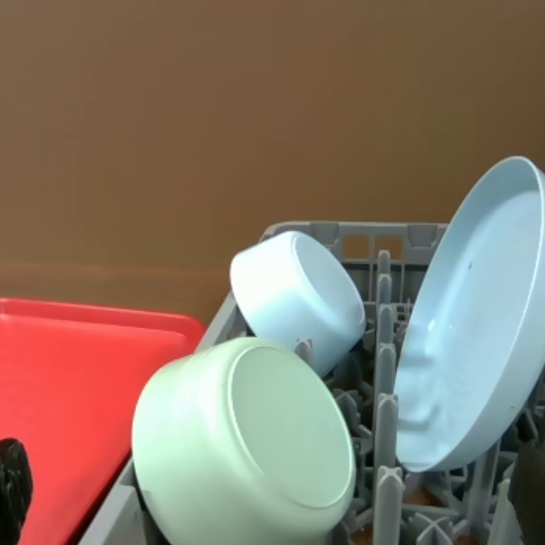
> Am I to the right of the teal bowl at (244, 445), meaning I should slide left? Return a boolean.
true
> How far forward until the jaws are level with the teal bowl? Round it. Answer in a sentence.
That'd be 4 inches.
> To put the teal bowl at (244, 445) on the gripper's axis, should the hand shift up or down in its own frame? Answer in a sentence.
It's down.
